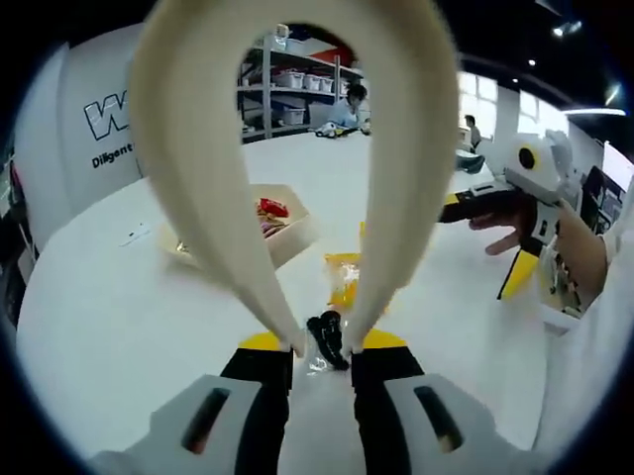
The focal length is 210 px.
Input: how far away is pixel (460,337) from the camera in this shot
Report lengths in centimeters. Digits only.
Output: 13.5
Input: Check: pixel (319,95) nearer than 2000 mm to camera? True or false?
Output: false
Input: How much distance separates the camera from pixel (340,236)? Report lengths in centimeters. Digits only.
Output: 26.3
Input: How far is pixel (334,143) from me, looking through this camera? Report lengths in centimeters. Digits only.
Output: 88.6
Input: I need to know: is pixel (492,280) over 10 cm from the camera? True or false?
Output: true
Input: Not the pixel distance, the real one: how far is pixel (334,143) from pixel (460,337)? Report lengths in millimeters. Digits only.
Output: 911
